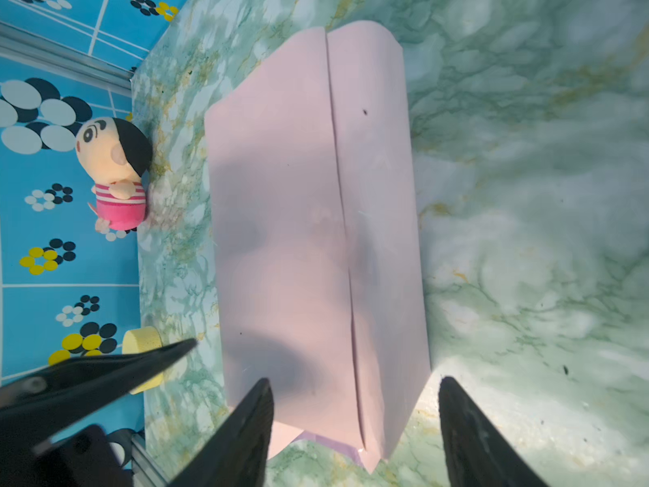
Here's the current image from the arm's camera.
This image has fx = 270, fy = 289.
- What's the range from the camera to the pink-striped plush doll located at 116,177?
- 48.1 centimetres
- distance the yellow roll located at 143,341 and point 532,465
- 54.6 centimetres
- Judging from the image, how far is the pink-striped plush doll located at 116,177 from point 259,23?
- 35.0 centimetres
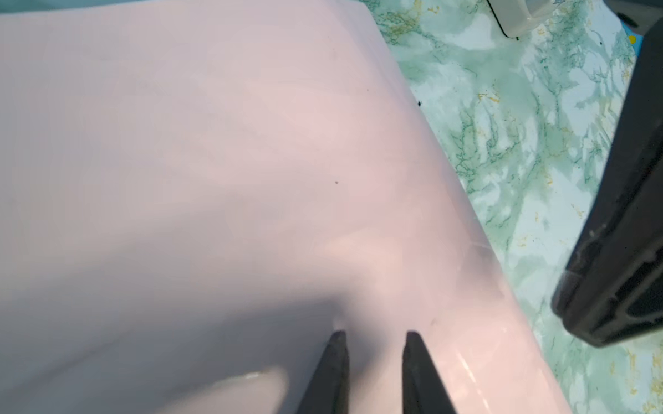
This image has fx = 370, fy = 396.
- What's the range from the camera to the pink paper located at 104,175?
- 9.0 centimetres
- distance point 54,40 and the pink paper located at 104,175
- 3.7 centimetres
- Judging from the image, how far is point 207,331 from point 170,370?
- 0.9 centimetres
